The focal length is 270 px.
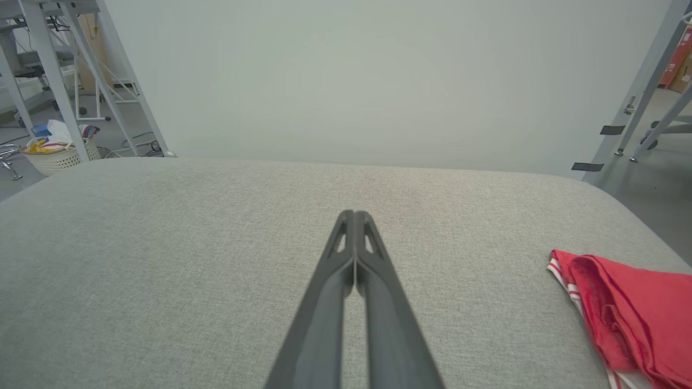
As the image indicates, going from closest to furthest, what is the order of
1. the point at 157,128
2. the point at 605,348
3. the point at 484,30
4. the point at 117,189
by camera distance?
the point at 605,348, the point at 117,189, the point at 484,30, the point at 157,128

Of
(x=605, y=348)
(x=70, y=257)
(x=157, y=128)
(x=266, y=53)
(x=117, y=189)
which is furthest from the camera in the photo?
(x=157, y=128)

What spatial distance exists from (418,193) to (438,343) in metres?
0.22

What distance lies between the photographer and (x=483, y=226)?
0.33m

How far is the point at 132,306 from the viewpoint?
256 mm

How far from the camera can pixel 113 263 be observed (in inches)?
11.81

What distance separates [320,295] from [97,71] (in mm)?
1721

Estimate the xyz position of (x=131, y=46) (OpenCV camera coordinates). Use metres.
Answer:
(-0.555, -0.380, 0.661)

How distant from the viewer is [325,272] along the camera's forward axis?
0.08 meters

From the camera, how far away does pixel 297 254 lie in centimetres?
30.1

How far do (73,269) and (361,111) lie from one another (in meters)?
0.58

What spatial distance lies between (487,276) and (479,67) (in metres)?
0.46

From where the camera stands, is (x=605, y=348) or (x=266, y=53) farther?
(x=266, y=53)

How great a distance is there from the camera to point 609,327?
0.21 meters

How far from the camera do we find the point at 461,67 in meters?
0.55

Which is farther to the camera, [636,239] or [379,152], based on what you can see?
[379,152]

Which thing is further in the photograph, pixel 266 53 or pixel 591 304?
pixel 266 53

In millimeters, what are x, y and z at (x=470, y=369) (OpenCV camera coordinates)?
(98, 140, 205)

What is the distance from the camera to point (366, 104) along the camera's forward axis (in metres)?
0.63

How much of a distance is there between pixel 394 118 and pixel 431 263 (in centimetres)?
43.7

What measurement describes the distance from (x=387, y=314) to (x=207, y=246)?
12.12 inches

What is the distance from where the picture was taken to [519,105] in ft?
1.87

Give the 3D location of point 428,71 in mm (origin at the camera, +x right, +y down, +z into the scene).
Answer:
(179, -260, 565)
